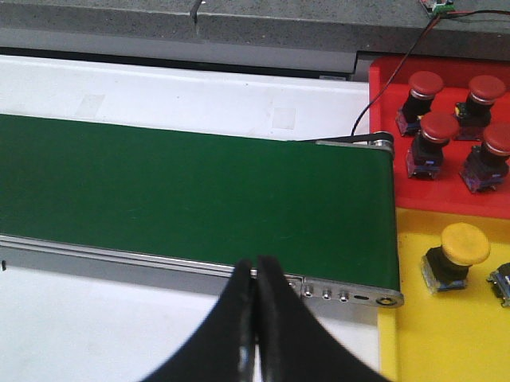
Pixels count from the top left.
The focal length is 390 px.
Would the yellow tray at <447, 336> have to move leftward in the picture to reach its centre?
Yes
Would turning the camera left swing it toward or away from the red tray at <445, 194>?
Away from
